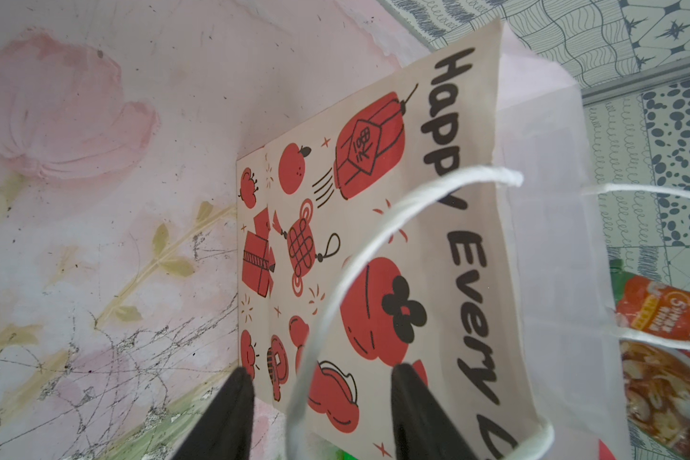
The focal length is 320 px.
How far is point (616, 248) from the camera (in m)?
0.69
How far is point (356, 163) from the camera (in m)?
0.18
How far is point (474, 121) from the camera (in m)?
0.13
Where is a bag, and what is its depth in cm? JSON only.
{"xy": [481, 291], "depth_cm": 12.2}
